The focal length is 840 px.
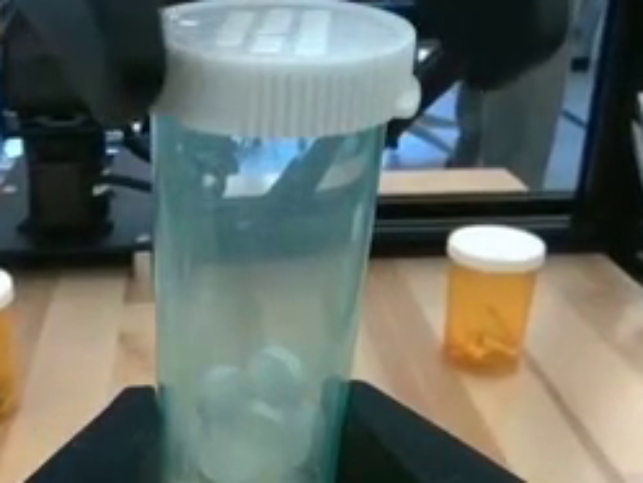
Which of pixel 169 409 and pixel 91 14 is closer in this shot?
pixel 91 14

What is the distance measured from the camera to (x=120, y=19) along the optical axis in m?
0.066

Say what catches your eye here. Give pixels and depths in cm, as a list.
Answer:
- teal-green medicine bottle (264, 298): 8.4 cm

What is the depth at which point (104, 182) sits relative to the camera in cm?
55.2

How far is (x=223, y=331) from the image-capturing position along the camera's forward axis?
0.086 metres

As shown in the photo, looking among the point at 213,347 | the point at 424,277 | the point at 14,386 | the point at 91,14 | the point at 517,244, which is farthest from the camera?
the point at 424,277

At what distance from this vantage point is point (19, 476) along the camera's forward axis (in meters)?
0.341

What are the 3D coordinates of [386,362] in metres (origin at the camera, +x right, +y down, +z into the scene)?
(0.031, 0.064, 0.449)

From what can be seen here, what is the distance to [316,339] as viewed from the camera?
0.292 feet

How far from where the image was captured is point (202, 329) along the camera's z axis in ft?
0.285

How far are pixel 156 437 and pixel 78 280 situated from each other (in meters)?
0.454

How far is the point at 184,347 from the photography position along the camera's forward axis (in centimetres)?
8.9

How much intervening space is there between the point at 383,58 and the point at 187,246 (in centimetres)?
2.6

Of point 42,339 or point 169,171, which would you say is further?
point 42,339

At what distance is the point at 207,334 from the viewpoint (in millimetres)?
87

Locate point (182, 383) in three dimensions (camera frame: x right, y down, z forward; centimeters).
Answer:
(-1.6, 1.6, 9.2)

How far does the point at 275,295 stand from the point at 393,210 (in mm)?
535

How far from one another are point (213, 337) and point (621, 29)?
1.716ft
